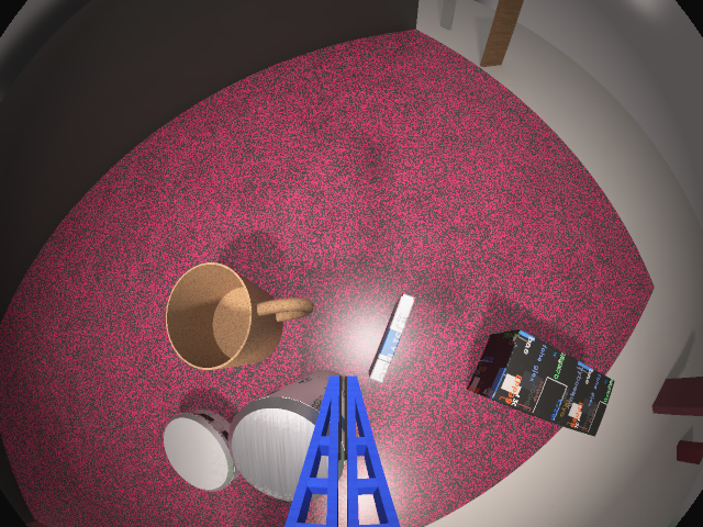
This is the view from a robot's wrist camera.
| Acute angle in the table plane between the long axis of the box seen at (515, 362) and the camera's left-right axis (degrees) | 28 |
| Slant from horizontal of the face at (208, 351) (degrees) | 89 |
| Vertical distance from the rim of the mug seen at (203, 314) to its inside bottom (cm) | 6.9 |
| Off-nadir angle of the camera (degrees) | 18 |
